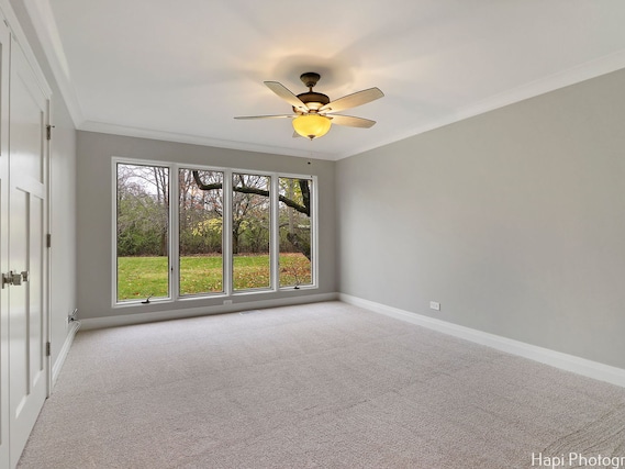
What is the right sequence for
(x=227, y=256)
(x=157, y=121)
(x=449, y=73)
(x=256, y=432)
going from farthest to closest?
(x=227, y=256) > (x=157, y=121) > (x=449, y=73) > (x=256, y=432)

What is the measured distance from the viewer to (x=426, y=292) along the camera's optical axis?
4493mm

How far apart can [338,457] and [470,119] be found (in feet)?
12.1

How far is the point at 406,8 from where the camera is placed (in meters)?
2.21

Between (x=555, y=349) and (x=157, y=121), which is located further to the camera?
(x=157, y=121)

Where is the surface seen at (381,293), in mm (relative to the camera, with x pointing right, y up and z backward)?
(1061, -911, -5236)

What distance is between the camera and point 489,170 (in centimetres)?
377

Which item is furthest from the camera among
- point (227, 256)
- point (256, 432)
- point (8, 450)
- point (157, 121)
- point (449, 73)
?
point (227, 256)

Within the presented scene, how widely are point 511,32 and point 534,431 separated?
271cm

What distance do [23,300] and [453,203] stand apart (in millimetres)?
4113

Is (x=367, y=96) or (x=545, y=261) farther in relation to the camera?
(x=545, y=261)

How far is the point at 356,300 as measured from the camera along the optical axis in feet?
18.9

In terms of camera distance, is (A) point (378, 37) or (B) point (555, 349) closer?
(A) point (378, 37)

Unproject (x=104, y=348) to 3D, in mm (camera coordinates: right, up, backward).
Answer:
(-2236, -1230, -3645)

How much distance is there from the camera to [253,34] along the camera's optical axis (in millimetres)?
2471

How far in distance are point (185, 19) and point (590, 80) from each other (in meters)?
3.33

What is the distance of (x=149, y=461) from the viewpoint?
1.85 m

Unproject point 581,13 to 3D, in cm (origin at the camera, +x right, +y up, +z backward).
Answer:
(177, 146, -226)

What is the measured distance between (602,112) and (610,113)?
0.19ft

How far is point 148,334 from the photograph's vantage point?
13.6 feet

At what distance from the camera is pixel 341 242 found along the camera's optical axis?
6.17 m

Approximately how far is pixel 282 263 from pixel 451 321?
2.85 metres

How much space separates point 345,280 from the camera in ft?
19.9
